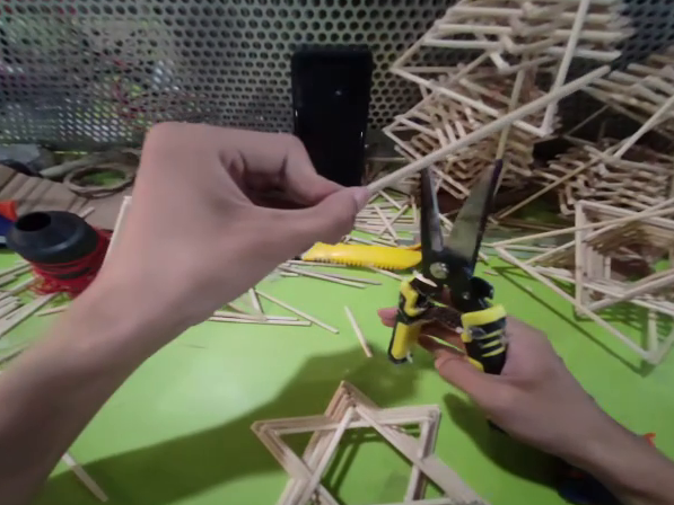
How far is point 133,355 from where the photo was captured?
11.4 centimetres

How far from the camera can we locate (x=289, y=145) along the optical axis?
0.146 metres

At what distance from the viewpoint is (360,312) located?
1.036 feet

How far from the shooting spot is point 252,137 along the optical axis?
13.7 cm

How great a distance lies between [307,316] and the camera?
312mm

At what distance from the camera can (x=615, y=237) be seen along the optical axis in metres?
0.355

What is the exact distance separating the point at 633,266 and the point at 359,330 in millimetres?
300

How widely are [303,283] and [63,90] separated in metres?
0.603

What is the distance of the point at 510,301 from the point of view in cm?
33.5

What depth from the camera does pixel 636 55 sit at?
0.345 m

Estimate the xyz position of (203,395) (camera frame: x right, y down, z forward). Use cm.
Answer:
(-10.6, 15.0, 25.1)

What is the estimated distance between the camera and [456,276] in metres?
0.181

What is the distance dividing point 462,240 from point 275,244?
0.092 m

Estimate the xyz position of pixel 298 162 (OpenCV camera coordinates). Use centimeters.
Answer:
(-1.5, -4.4, 14.6)

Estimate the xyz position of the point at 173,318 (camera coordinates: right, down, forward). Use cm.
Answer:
(-5.5, 2.9, 11.3)

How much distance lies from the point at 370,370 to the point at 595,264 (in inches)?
9.80
